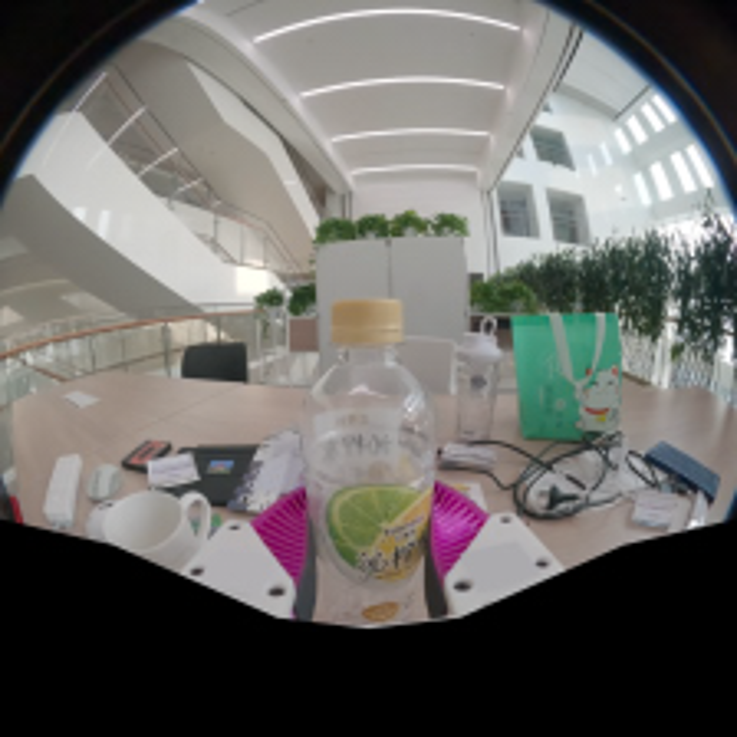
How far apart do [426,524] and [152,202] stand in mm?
4600

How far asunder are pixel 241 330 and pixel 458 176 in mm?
6716

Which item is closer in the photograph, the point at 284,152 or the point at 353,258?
the point at 353,258

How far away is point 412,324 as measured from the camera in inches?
112.46

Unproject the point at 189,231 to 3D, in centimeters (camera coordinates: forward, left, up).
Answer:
(341.1, 275.3, 207.3)

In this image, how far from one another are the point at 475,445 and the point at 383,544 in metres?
0.44

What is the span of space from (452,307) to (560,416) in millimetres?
2419

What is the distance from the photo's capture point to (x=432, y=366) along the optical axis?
0.95 meters

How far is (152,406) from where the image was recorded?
2.389 feet

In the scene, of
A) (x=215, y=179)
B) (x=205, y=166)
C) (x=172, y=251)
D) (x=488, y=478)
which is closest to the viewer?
(x=488, y=478)

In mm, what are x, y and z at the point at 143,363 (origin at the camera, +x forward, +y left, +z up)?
(3143, 3200, 48)

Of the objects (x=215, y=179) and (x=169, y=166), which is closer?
(x=169, y=166)

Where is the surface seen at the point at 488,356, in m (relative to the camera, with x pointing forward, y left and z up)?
(0.464, -0.206, 0.017)

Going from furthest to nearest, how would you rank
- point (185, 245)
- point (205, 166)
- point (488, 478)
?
point (205, 166), point (185, 245), point (488, 478)

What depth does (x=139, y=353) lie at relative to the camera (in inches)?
121.88

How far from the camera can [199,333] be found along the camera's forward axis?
12.690ft

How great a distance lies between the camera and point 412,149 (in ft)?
18.68

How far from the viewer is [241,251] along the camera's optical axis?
477.3cm

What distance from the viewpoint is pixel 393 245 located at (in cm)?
276.4

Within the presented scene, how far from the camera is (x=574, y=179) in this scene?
387.2 cm

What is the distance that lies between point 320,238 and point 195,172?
136.80 inches

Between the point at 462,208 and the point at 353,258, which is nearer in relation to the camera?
the point at 353,258

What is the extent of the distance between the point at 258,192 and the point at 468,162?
17.817ft
